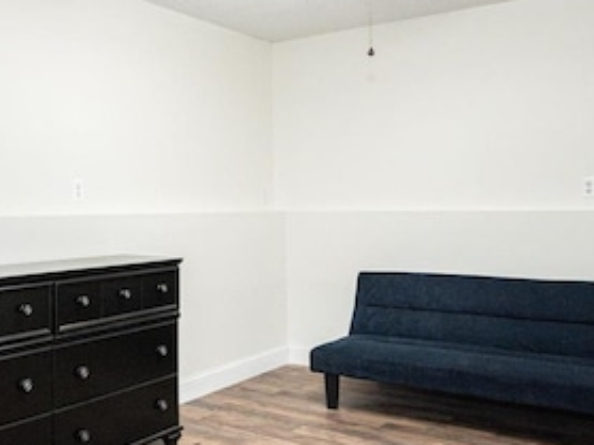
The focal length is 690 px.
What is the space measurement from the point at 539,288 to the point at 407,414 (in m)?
1.05

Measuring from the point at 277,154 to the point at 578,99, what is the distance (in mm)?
2107

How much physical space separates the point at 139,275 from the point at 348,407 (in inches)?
64.1

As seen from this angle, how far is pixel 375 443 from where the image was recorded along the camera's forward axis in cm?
361

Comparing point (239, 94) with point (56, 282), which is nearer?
point (56, 282)

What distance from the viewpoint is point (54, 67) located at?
3.50 meters

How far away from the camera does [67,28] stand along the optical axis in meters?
3.57

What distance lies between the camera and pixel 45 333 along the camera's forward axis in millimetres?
2813

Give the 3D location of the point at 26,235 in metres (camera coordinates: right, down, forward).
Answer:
(-1.34, 0.06, 3.32)

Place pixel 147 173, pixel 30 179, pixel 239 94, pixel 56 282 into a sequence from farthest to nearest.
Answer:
pixel 239 94
pixel 147 173
pixel 30 179
pixel 56 282

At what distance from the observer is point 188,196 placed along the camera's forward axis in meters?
4.47

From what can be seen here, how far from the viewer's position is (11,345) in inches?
105

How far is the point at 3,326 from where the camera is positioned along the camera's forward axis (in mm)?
2623

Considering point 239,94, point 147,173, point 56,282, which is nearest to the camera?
point 56,282

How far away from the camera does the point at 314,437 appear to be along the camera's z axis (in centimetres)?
368

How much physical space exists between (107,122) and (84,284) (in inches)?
47.2

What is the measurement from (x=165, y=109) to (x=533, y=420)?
2.78m

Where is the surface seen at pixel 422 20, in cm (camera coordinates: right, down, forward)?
(82, -136, 472)

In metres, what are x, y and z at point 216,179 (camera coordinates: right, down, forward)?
(-0.57, -0.29, 4.72)

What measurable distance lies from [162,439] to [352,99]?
8.96ft

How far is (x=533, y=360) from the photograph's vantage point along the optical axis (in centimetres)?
382

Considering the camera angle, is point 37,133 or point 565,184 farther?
point 565,184

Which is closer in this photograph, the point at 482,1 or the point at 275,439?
the point at 275,439
